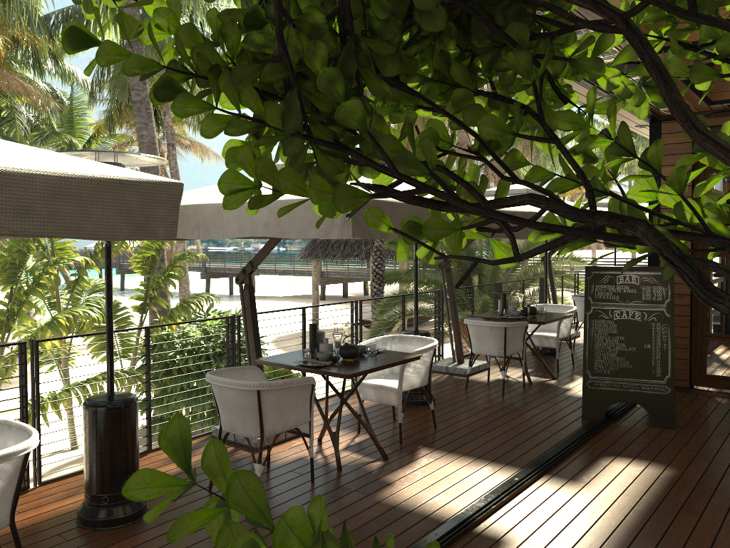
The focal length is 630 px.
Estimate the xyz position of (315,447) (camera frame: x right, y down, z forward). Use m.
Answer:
(-0.39, 1.48, 5.03)

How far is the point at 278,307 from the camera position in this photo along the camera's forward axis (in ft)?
116

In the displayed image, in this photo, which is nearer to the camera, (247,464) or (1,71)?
(247,464)

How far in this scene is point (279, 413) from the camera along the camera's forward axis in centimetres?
403

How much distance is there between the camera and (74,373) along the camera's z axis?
17.7 m

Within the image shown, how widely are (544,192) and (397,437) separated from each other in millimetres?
5119

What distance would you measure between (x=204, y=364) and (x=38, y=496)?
6.87 meters

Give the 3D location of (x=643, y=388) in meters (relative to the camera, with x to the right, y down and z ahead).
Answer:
(2.48, 1.13, 5.63)

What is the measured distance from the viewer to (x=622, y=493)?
4.12 metres

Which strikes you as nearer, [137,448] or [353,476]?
[137,448]

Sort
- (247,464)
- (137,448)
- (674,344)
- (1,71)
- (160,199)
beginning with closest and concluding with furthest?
(160,199)
(137,448)
(247,464)
(674,344)
(1,71)

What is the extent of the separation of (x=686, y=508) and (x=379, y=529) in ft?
6.23

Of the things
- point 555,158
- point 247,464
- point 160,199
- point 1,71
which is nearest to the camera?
point 160,199

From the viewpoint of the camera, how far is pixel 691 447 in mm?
5010

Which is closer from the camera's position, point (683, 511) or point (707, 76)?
point (707, 76)

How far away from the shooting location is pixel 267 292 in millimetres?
50289

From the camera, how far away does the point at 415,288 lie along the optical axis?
6.38m

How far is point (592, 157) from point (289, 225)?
3005 millimetres

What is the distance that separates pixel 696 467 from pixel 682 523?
1.06m

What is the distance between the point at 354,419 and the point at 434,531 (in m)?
2.37

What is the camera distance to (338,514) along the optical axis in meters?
3.81

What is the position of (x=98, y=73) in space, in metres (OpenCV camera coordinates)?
(-9.48, -6.67, 22.43)

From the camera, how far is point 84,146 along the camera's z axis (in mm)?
32627
